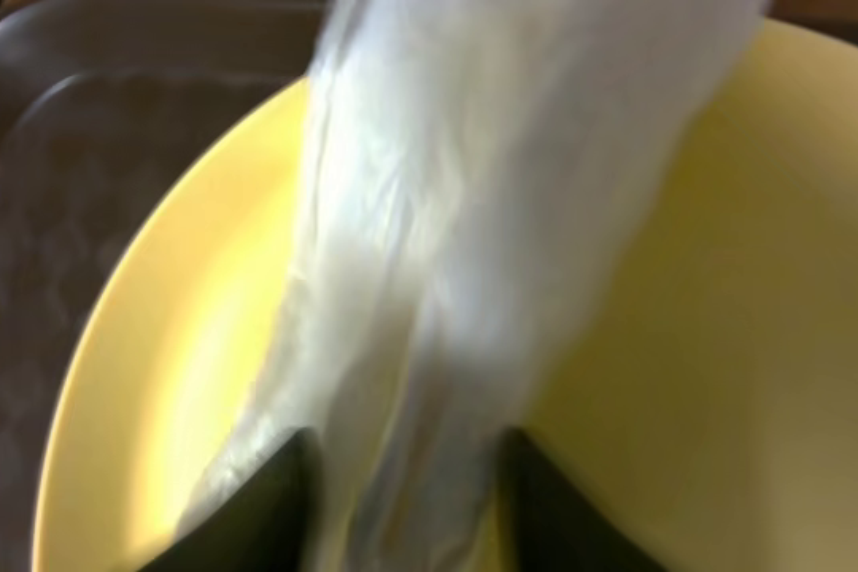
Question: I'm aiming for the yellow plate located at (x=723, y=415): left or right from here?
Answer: Right.

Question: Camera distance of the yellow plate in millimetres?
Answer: 94 mm.

